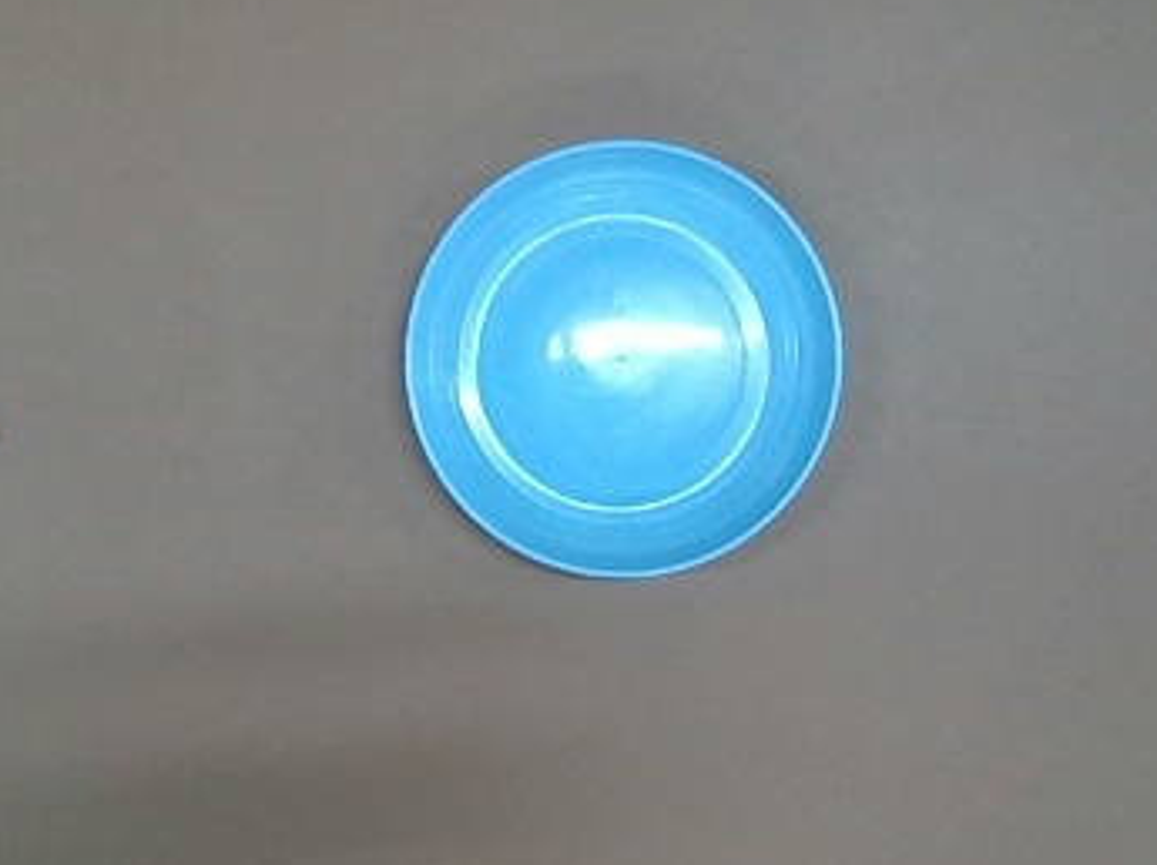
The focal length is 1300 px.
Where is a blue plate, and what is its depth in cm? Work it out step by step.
Location: (622, 367)
Endpoints: (407, 358), (840, 358)
Apparent span = 840 - 407 = 433 px
Physical span ≈ 19.6 cm
Distance from the camera = focal length × physical span / apparent span = 1300 × 19.6 / 433 = 58.8 cm
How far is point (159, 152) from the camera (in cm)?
61.5
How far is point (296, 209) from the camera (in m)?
0.614
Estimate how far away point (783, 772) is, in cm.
61.7
